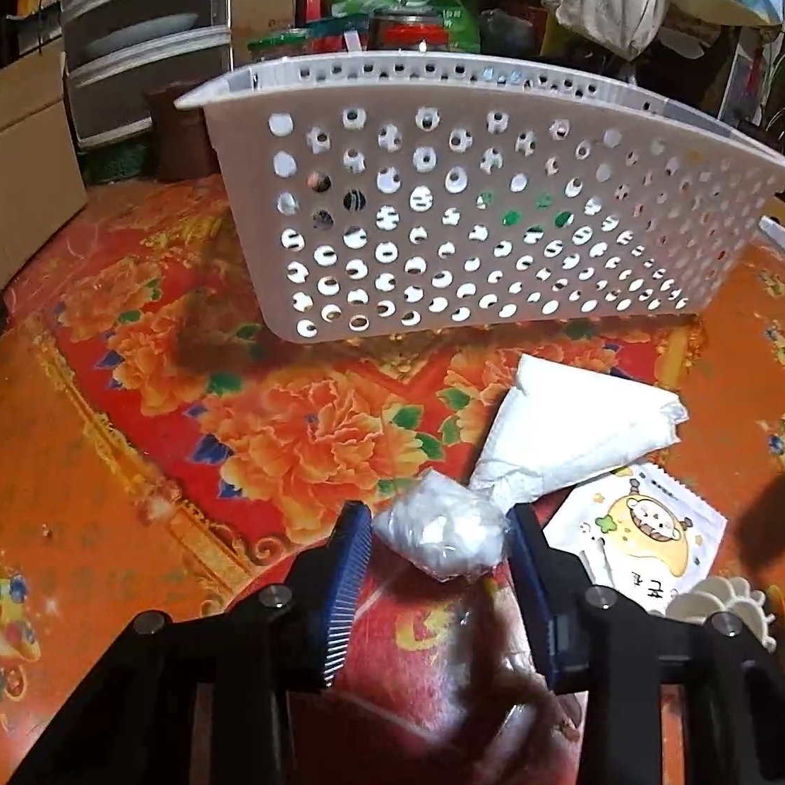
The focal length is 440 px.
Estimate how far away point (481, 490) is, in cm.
13.7
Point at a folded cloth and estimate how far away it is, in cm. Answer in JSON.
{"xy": [579, 437], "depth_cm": 14.7}
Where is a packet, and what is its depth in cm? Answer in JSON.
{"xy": [644, 538], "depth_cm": 13.9}
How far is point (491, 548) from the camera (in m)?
0.116
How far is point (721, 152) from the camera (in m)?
0.136
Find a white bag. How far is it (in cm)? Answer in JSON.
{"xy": [441, 535], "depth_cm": 11.5}
